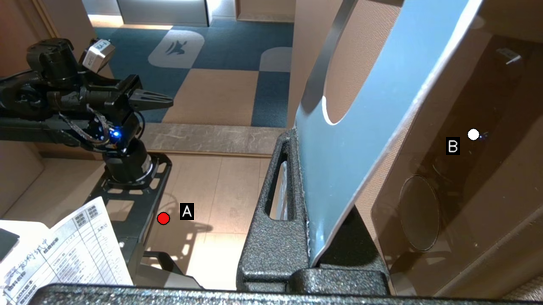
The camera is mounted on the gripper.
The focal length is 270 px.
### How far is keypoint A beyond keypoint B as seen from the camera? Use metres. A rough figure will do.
1.08

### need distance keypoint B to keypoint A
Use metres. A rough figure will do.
1.24

